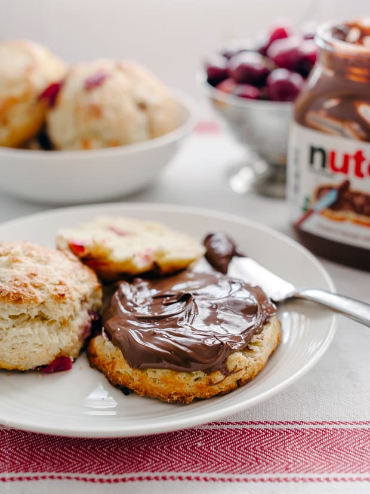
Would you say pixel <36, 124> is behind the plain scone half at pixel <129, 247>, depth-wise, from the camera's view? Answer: Yes
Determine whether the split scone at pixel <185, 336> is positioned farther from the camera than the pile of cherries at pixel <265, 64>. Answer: No
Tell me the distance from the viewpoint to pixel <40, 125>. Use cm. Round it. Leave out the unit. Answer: 50
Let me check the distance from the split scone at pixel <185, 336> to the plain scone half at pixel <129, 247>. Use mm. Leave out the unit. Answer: 72
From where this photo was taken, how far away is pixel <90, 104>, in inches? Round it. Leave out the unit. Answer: 19
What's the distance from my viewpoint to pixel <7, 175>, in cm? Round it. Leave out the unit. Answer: 47
